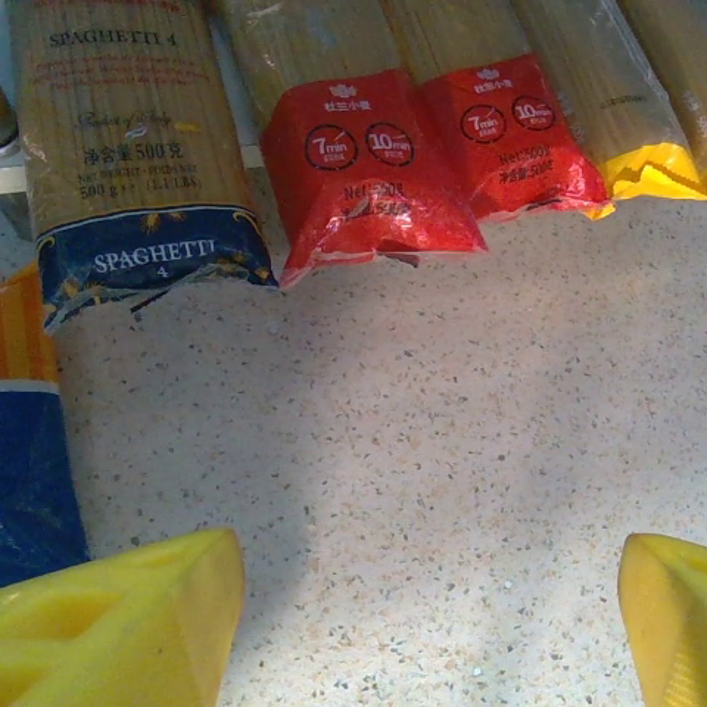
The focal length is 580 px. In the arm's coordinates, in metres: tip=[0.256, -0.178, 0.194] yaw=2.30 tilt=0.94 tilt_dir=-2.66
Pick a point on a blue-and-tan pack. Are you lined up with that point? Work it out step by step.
Blue-and-tan pack: pixel (136, 148)
Where the gripper would land, going straight down: (302, 593)
Error right in the image ≈ -0.085 m
Error up in the image ≈ 0.147 m
Image right, in the arm's axes = (cos(yaw), sin(yaw)) = (cos(2.30), sin(2.30)) = (-0.666, 0.746)
Image up, in the arm's axes = (-sin(yaw), cos(yaw)) = (-0.746, -0.666)
Move = error right × image right + error up × image up = -0.085 × (-0.666, 0.746) + 0.147 × (-0.746, -0.666) = (-0.053, -0.161) m
New position = tip + move = (0.256, -0.178) + (-0.053, -0.161) = (0.203, -0.339) m
Length of the move = √((-0.053)² + (-0.161)²) = 0.169 m
Lined up (within 0.02 m)? 0.169 ≥ 0.02, so no
